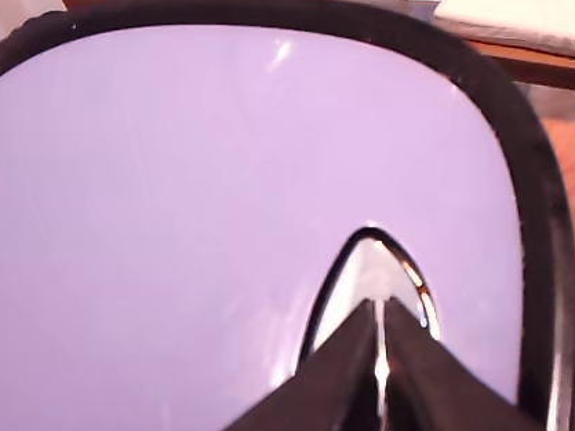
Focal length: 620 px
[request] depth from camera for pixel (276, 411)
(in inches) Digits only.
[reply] 3.5
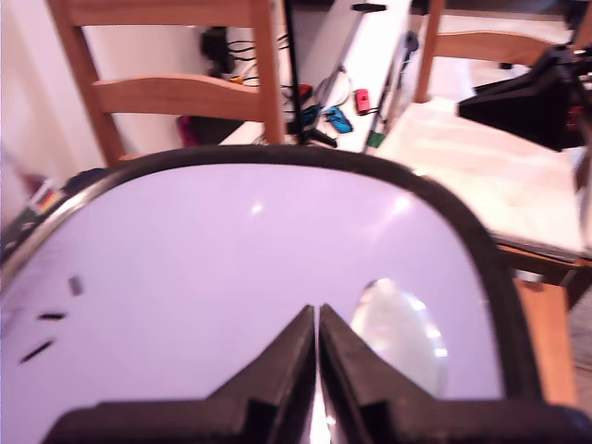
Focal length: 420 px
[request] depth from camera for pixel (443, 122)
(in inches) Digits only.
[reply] 42.3
